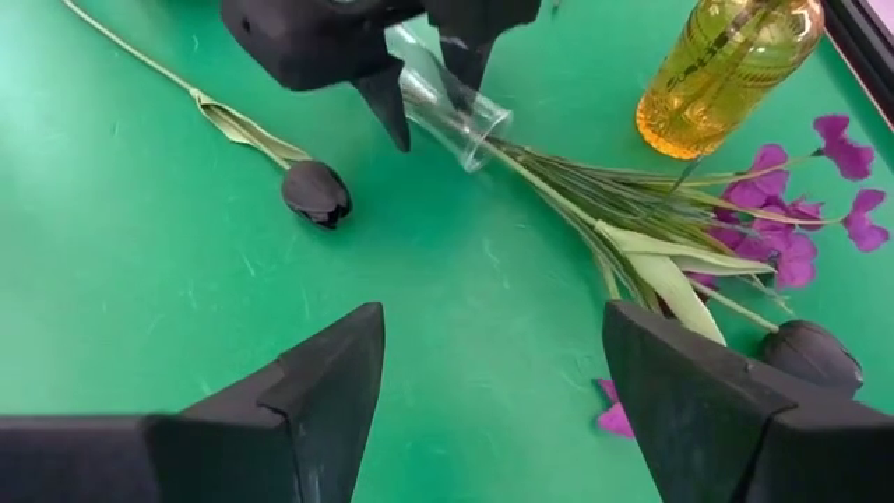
Are the jaws located right of the dark bloom in this frame? (Y/N) -> Y
Judging by the picture, is the gripper right of the amber vase or left of it? -> left
can you tell me if the dark bloom is down or up from the amber vase in the picture? -> down
